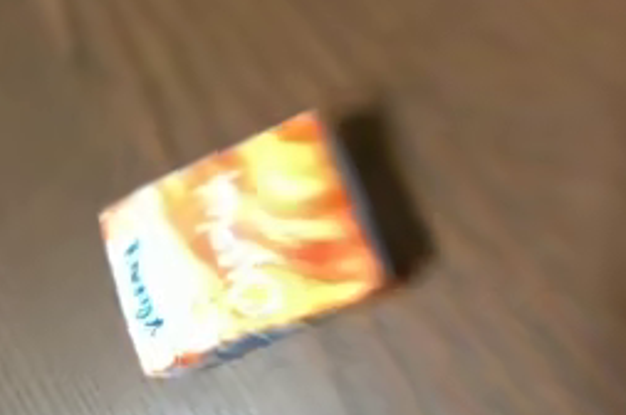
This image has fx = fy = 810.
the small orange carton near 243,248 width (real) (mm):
71
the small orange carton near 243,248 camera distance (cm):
21.5
